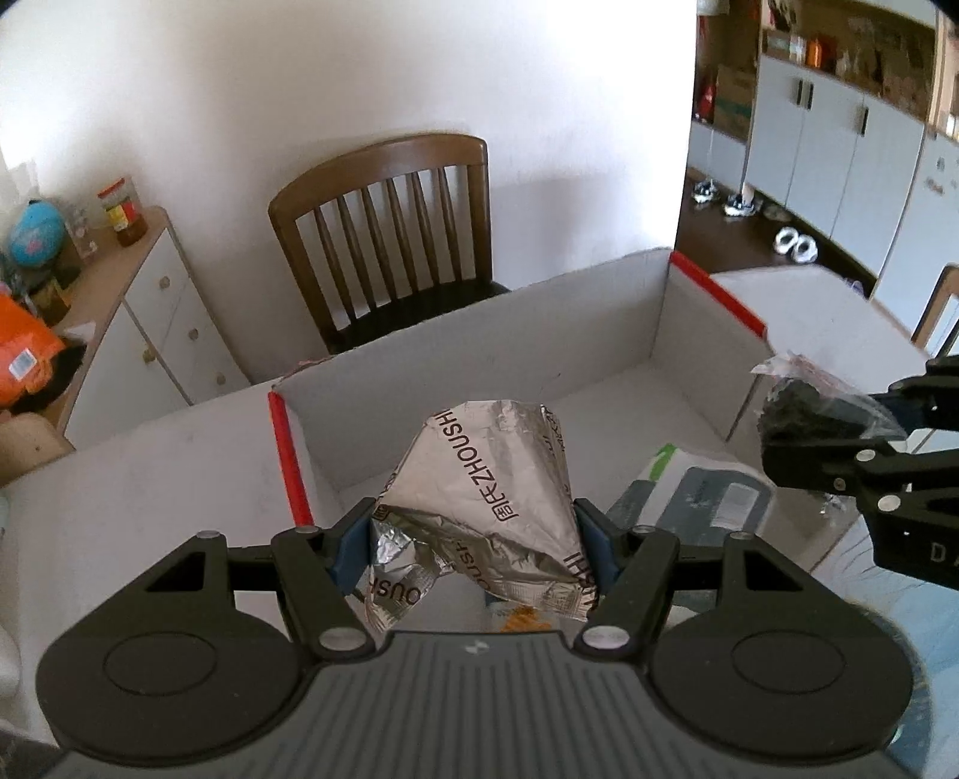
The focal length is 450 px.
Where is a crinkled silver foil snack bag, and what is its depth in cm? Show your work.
Position in the image: (478, 501)
Edge pixels: (374, 518), (572, 508)
Size in the image = √((572 − 374)² + (518 − 508)²) = 198 px
Physical size ≈ 5.6 cm
Distance from the camera = focal length × physical size ÷ size in the image = 450 × 5.6 ÷ 198 = 12.7 cm
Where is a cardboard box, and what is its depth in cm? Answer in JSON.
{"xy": [734, 85], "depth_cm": 171.7}
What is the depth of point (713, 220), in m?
2.096
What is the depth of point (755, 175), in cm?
191.6
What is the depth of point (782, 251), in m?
1.808
